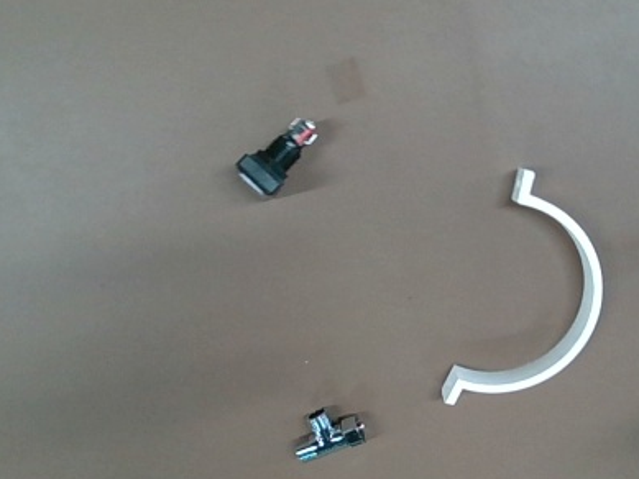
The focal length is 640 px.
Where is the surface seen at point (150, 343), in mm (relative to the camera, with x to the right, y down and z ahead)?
(-137, 86, 526)

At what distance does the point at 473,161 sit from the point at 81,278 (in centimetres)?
32.2

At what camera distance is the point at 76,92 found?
497 millimetres

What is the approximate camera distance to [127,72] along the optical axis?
49.1cm

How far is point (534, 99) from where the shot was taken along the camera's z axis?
0.469 meters

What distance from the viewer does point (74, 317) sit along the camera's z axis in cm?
52.7

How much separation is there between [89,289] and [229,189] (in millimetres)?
141

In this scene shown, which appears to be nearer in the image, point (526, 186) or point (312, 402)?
point (526, 186)

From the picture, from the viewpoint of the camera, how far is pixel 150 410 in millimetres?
536

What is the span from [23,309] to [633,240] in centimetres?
48.9

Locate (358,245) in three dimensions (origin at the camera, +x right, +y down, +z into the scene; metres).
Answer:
(0.031, 0.005, 0.498)

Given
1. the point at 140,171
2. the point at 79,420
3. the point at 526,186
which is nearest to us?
the point at 526,186

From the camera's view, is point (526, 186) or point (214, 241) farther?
point (214, 241)

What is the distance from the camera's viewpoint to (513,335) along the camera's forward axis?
0.500m

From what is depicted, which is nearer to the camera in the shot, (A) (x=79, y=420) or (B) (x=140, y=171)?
(B) (x=140, y=171)

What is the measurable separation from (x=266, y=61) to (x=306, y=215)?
0.117 metres

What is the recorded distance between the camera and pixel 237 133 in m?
0.492

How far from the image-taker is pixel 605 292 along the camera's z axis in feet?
1.600

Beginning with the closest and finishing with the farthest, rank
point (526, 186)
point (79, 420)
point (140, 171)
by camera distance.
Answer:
point (526, 186)
point (140, 171)
point (79, 420)

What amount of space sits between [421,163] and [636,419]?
0.280m

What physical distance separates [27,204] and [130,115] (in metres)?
0.109

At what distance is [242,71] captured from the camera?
484 mm

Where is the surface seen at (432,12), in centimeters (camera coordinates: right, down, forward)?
(8.2, -16.4, 46.5)
